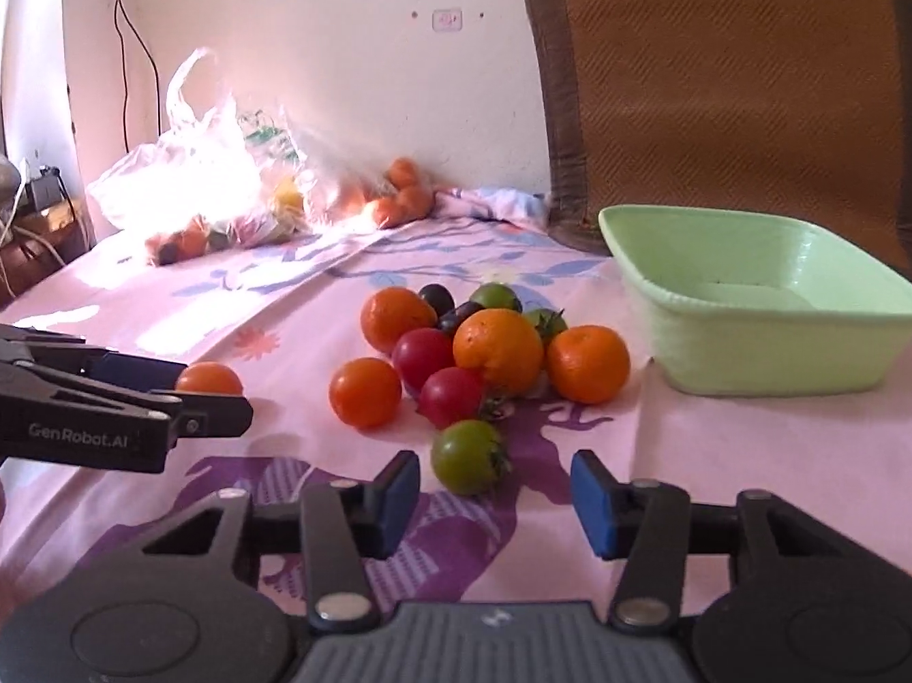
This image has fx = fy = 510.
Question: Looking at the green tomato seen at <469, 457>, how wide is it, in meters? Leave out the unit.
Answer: 0.025

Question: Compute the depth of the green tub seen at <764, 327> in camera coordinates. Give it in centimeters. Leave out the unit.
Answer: 18.3

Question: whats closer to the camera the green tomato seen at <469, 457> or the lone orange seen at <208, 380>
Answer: green tomato

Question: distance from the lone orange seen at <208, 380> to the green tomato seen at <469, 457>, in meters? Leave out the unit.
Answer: 0.131

